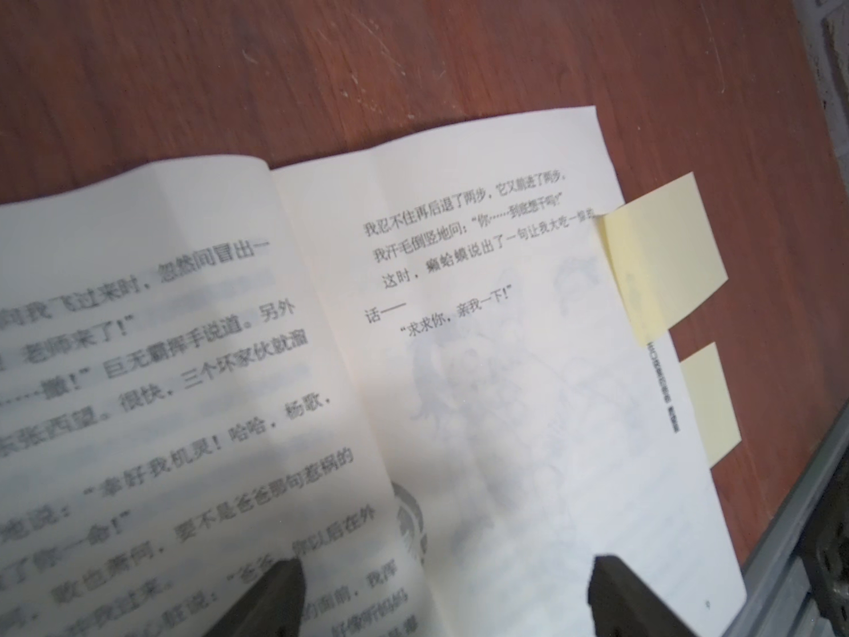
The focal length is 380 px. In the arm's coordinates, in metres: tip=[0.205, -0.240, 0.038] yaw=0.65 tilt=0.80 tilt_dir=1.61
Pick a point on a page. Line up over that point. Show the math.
Page: pixel (533, 419)
Where the gripper would land: (401, 531)
Error right in the picture ≈ 0.052 m
Error up in the picture ≈ 0.032 m
Picture right, in the arm's axes = (cos(yaw), sin(yaw)) = (cos(0.65), sin(0.65)) = (0.796, 0.605)
Picture up, in the arm's axes = (-sin(yaw), cos(yaw)) = (-0.605, 0.796)
Move = error right × picture right + error up × picture up = 0.052 × (0.796, 0.605) + 0.032 × (-0.605, 0.796) = (0.022, 0.057) m
Goal = tip + move = (0.205, -0.240) + (0.022, 0.057) = (0.227, -0.183) m
Distance to move = √(0.022² + 0.057²) = 0.061 m
Lined up before moving (within 0.02 m)? 0.061 ≥ 0.02, so no
